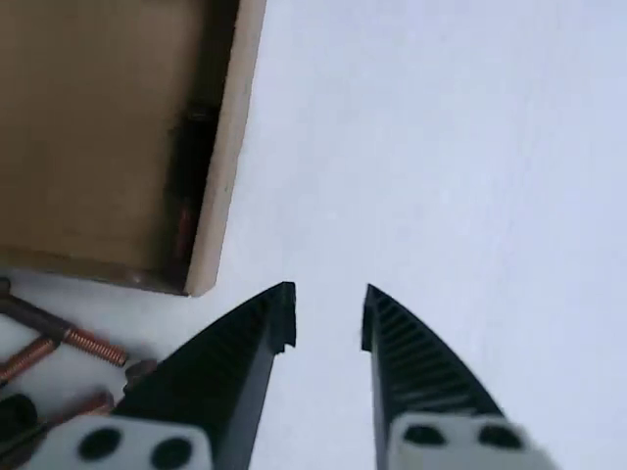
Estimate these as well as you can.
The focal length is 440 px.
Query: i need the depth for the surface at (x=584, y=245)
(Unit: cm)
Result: 23.3 cm
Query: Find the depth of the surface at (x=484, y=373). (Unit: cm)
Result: 22.9 cm
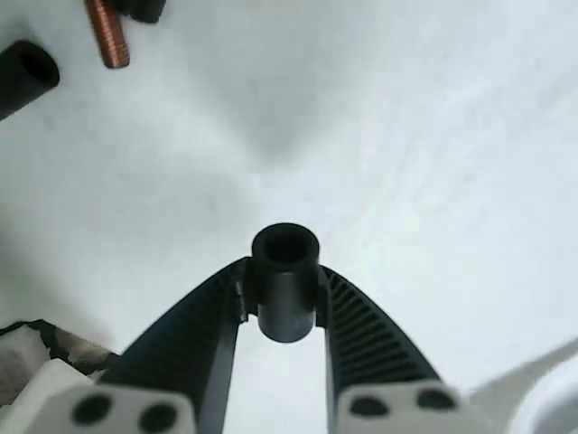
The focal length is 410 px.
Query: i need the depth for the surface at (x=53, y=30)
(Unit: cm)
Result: 14.1 cm
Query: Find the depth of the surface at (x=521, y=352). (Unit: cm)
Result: 19.0 cm
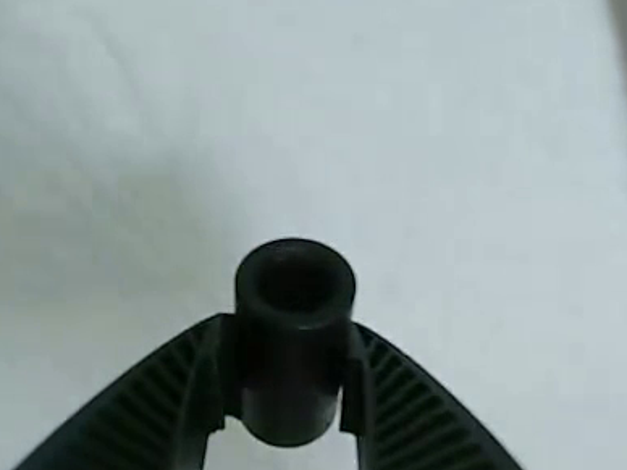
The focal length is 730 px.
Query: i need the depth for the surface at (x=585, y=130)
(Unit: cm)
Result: 15.2 cm
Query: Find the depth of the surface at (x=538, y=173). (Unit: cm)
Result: 15.5 cm
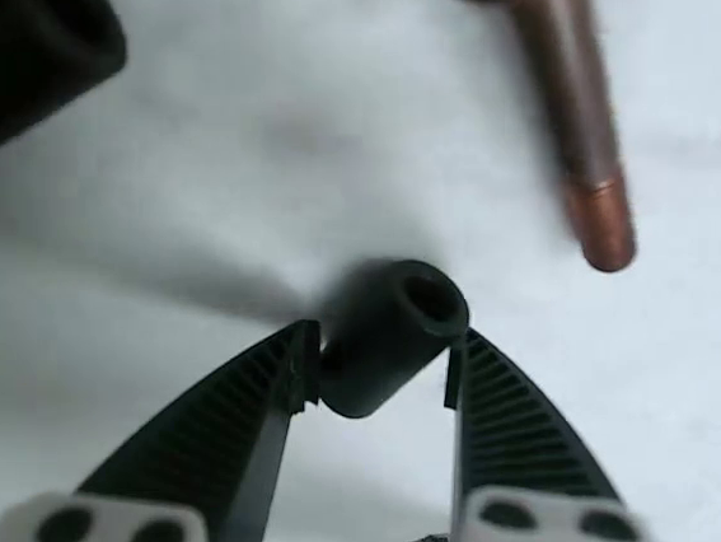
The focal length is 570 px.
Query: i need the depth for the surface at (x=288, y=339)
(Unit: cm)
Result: 12.5 cm
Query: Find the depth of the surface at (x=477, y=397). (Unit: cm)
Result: 10.5 cm
